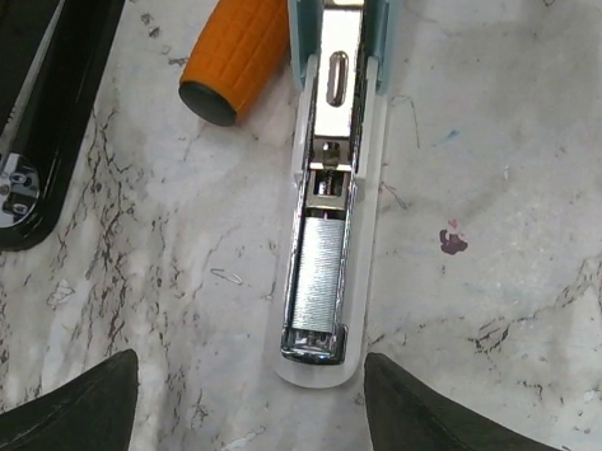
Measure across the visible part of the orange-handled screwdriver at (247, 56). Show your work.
Actual span ≈ 2.6 cm
Endpoints: (203, 31), (274, 71)
Span in the image = √((274 - 203)² + (71 - 31)²) = 81 px
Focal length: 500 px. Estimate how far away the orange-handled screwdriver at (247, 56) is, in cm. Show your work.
Depth = focal length × actual span / span in the image = 500 × 2.6 / 81 = 16.0 cm
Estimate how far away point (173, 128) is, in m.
0.186
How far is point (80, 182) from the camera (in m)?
0.190
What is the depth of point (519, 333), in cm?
15.9
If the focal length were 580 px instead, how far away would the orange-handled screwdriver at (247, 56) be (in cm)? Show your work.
Depth = focal length × actual span / span in the image = 580 × 2.6 / 81 = 18.6 cm
